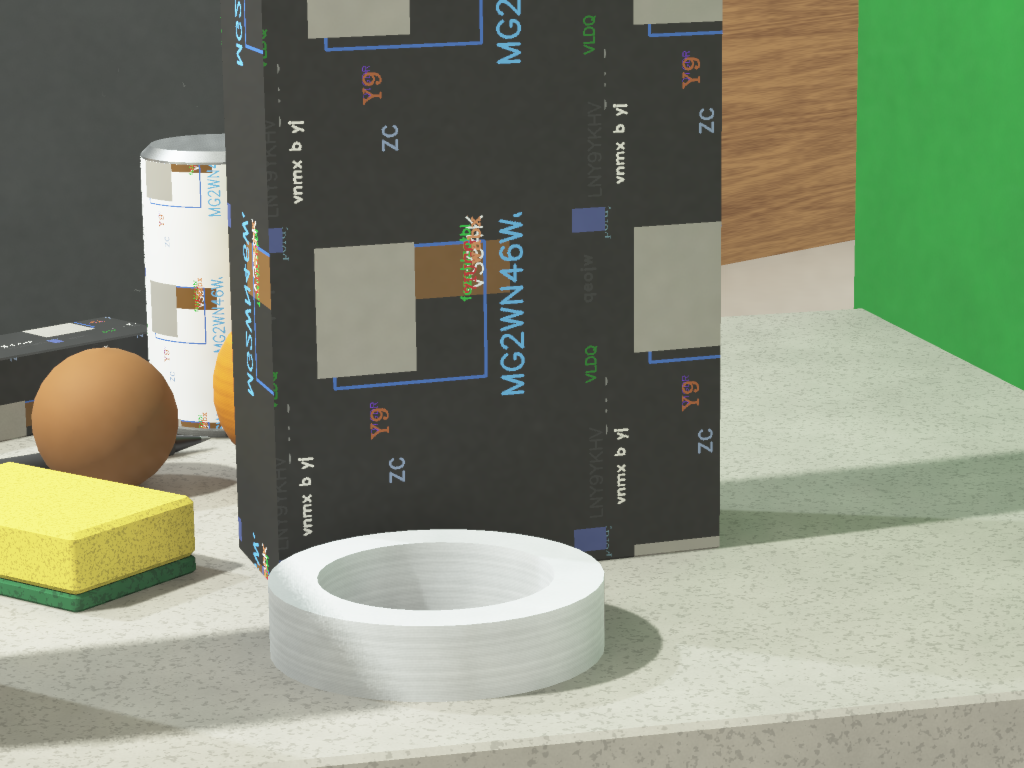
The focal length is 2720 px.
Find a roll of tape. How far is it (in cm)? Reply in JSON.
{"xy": [437, 640], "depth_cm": 81.7}
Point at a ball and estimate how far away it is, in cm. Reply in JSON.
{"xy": [105, 417], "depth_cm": 103.6}
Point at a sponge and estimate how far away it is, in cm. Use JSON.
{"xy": [88, 538], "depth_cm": 91.2}
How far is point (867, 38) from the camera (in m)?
1.384
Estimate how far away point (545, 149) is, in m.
0.928
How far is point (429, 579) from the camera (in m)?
0.908
